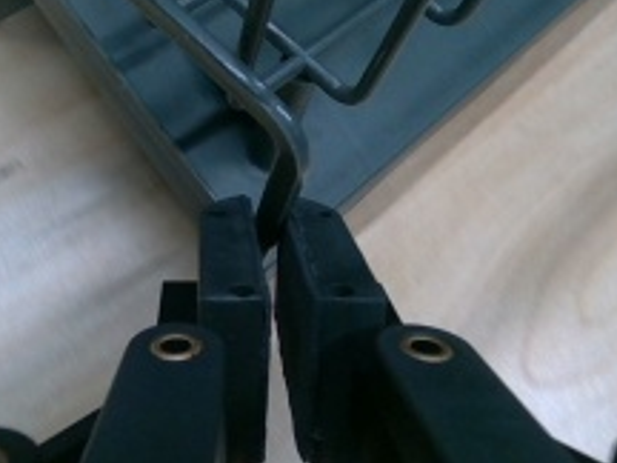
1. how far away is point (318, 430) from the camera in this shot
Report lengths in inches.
3.1 inches.
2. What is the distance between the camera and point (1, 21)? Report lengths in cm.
About 14.2 centimeters.
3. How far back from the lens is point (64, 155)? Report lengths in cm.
Around 13.3 centimeters.
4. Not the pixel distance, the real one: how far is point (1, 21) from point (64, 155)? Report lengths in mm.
~41 millimeters
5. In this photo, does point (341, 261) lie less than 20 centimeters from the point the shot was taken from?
Yes
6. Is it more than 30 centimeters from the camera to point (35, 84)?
No
